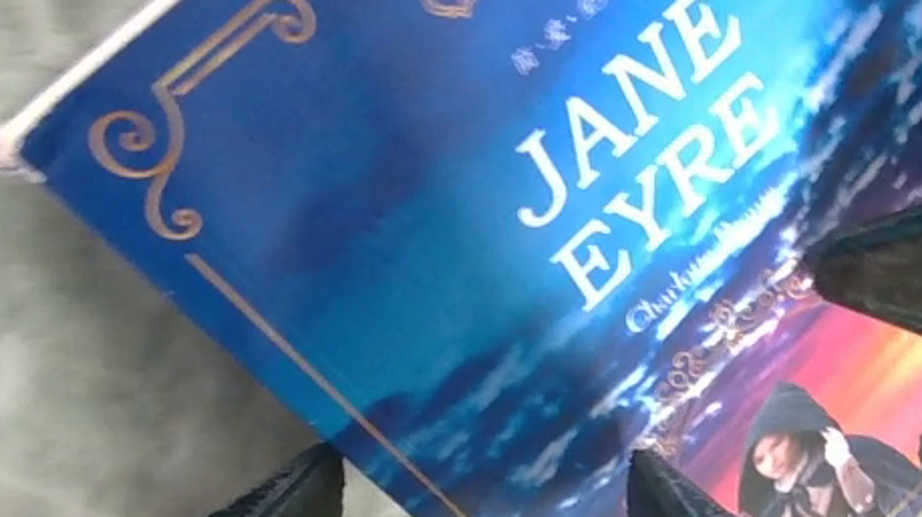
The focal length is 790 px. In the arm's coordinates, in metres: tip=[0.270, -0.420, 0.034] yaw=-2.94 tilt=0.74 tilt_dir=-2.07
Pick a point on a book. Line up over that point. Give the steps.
Book: at (488, 159)
Spot straight below the gripper: (487, 464)
Offset right in the picture: about -0.005 m
Offset up in the picture: about 0.057 m
Picture right, in the arm's axes = (cos(yaw), sin(yaw)) = (cos(-2.94), sin(-2.94)) = (-0.980, -0.200)
Picture up, in the arm's axes = (-sin(yaw), cos(yaw)) = (0.200, -0.980)
Move = offset right * picture right + offset up * picture up = -0.005 * (-0.980, -0.200) + 0.057 * (0.200, -0.980) = (0.016, -0.055) m
Goal = tip + move = (0.270, -0.420) + (0.016, -0.055) = (0.286, -0.475) m
Length of the move = sqrt(0.016^2 + (-0.055)^2) = 0.057 m
Lined up before moving (within 0.02 m)? 0.057 >= 0.02, so no
